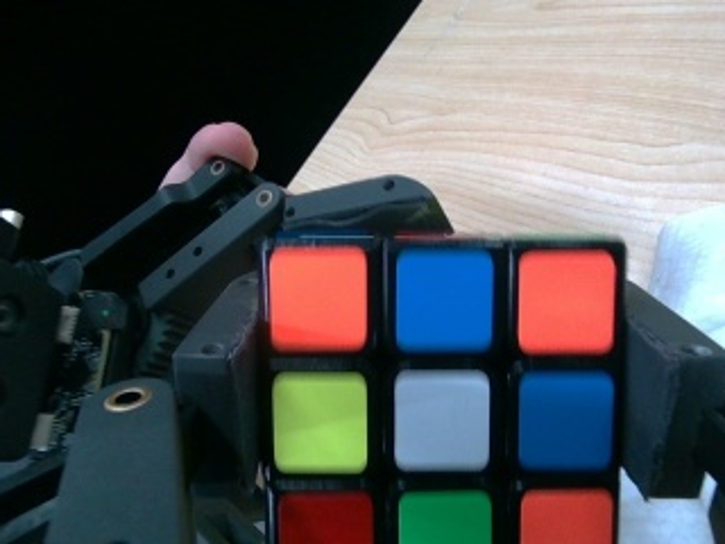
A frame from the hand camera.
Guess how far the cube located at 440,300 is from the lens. 7.9cm
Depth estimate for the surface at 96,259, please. 14.1cm
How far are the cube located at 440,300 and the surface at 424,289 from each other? 0.3cm
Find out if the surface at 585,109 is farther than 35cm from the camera No
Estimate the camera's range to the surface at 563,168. 24.0cm
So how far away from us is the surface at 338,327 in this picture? 8.0cm
